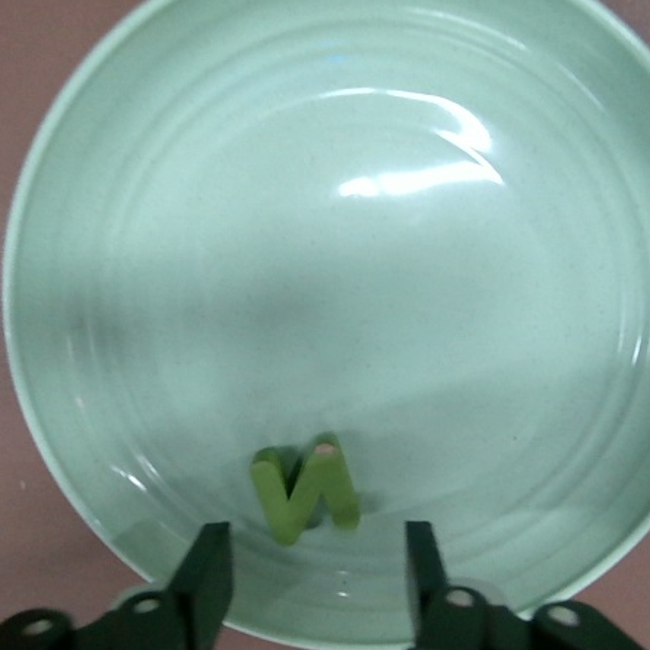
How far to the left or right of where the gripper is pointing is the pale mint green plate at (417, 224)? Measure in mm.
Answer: 30 millimeters to the right.
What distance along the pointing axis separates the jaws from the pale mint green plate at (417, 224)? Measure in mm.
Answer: 15 millimeters.
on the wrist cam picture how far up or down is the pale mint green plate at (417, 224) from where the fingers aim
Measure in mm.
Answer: 94 millimeters up.
